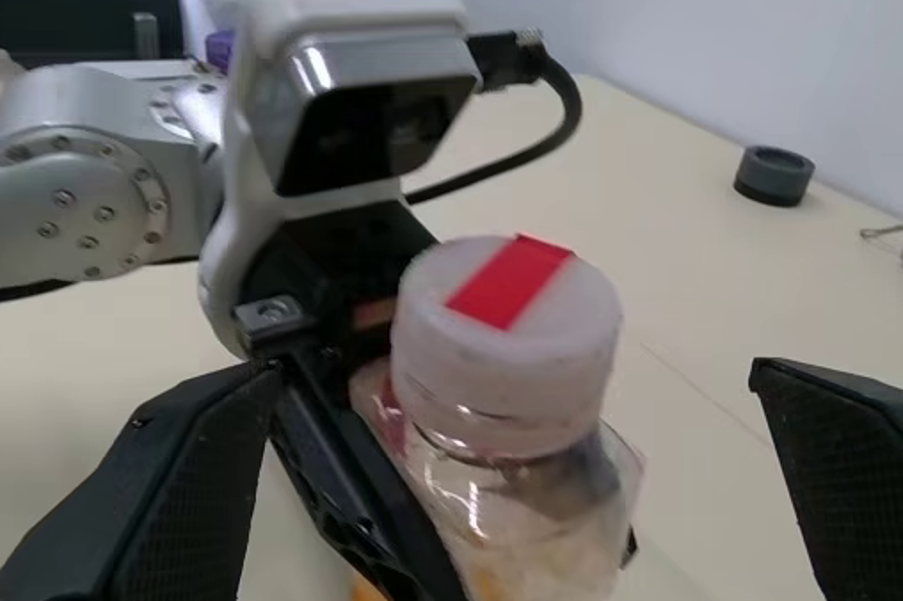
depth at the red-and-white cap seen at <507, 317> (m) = 0.116
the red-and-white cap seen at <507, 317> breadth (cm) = 3.8
